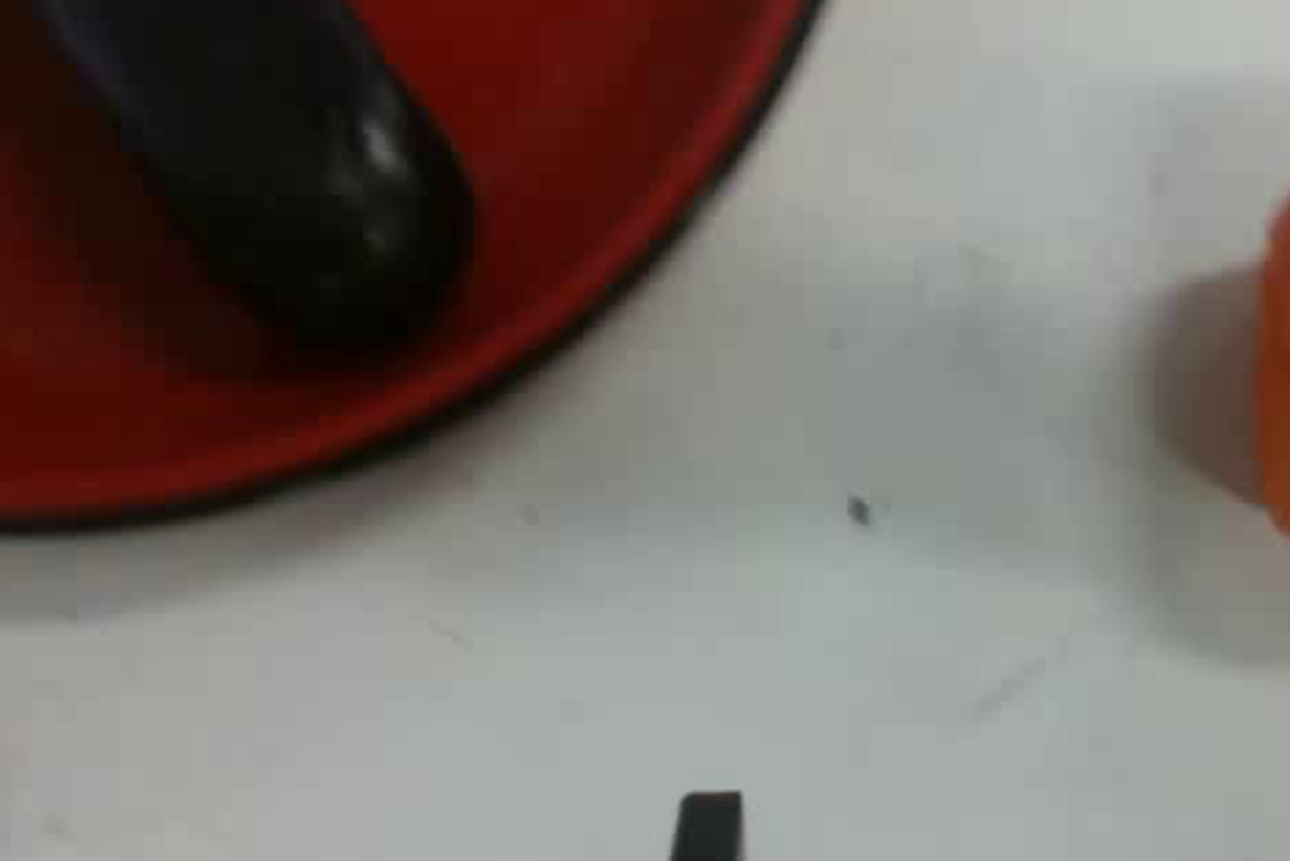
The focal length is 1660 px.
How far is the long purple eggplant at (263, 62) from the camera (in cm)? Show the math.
Actual size ≈ 3.7 cm
Endpoints: (131, 150), (349, 5)
Apparent size = √((349 - 131)² + (150 - 5)²) = 262 px
Depth = focal length × actual size / apparent size = 1660 × 3.7 / 262 = 23.4 cm
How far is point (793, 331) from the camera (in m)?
0.271
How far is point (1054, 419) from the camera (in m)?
0.274
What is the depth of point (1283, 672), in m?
0.278
